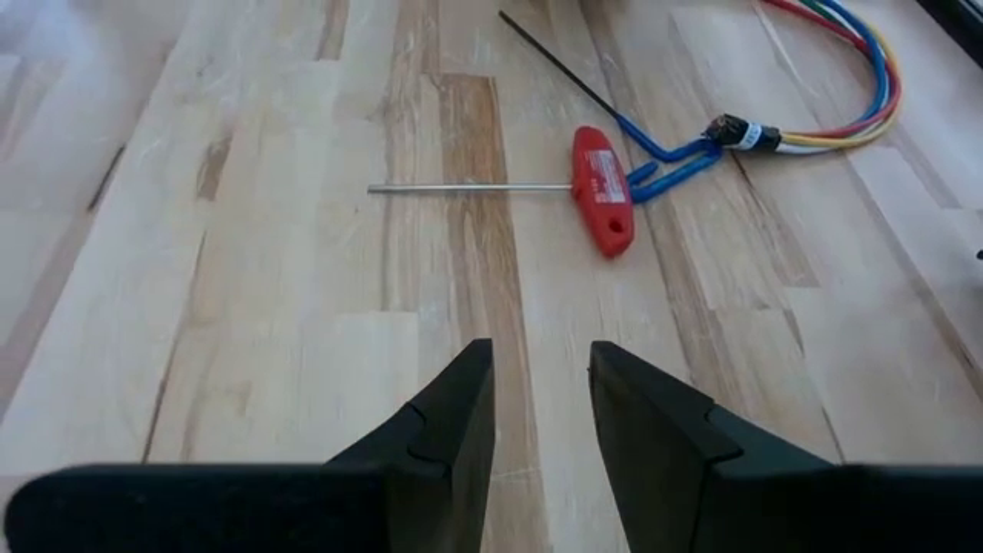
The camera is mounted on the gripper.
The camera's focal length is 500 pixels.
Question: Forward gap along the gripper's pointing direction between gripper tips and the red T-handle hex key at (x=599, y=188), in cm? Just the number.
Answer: 14.3

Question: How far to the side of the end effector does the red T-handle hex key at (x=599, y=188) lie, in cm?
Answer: right: 3.7

